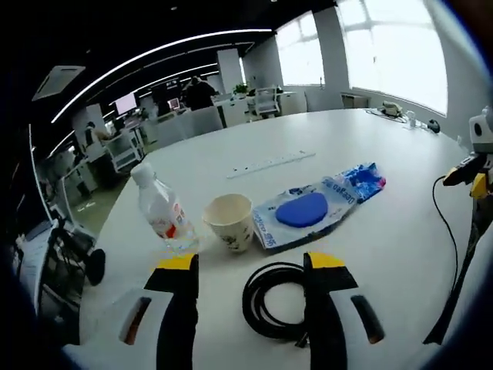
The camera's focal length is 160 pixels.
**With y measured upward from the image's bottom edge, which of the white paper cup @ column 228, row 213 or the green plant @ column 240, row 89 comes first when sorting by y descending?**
the green plant

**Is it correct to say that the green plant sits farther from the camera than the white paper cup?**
yes

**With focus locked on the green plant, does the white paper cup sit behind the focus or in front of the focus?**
in front of the focus

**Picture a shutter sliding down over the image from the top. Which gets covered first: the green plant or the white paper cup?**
the green plant

